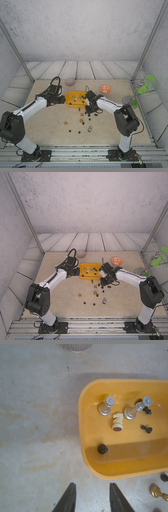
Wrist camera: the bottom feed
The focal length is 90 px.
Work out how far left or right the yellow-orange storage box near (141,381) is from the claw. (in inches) right: 3.9
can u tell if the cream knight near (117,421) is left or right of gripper right
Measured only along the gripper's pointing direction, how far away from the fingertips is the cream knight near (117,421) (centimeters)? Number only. 14.0
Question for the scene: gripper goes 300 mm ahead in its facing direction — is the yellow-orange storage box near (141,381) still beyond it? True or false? False.
